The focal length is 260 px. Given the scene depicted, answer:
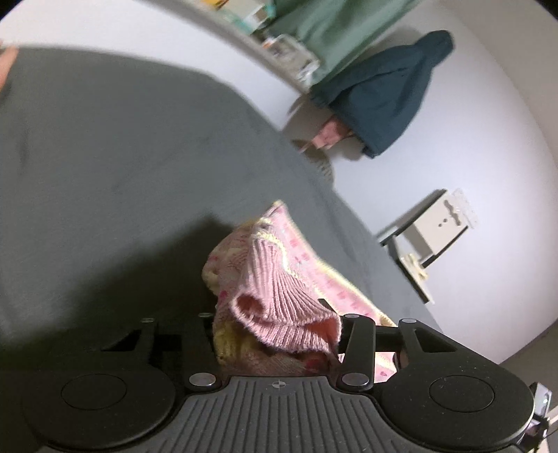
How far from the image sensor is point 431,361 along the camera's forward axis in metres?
0.062

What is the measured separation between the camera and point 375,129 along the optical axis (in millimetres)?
1189

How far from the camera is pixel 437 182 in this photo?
1.512 meters

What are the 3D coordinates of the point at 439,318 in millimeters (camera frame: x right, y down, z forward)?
(1327, 626, 1794)

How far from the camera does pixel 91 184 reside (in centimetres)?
13.2

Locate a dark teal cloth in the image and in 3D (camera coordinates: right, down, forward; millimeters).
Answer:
(384, 94), at (528, -738, 1081)

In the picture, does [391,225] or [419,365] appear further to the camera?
[391,225]

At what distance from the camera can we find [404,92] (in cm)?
107.5

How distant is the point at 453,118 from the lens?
4.294ft

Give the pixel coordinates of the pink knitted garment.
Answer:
(276, 289)

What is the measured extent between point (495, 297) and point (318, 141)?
76.06 inches

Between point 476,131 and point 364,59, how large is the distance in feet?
3.112

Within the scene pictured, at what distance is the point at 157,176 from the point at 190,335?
0.150 meters

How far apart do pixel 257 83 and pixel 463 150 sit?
1444 millimetres

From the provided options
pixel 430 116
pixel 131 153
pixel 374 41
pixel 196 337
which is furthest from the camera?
pixel 430 116

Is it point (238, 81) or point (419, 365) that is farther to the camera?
point (238, 81)

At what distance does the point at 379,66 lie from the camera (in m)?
0.989

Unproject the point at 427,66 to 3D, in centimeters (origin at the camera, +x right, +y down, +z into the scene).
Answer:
(79.9, -94.2, 99.4)

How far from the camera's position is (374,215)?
169.9cm
